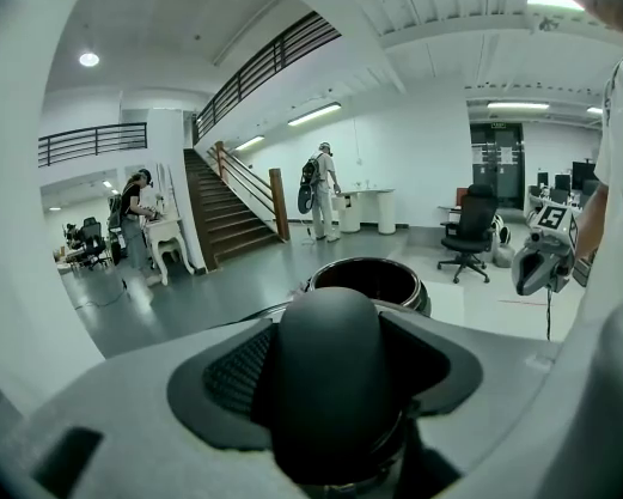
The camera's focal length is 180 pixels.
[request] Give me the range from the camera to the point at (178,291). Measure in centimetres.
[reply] 182.1 centimetres
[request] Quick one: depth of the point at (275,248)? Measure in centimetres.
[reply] 290.3 centimetres
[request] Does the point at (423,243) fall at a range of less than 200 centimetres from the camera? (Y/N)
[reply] N
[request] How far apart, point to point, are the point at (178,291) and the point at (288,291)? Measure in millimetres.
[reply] 1316 millimetres
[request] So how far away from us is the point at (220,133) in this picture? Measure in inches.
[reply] 142.4 inches
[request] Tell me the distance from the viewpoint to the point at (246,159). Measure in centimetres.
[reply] 515.8 centimetres
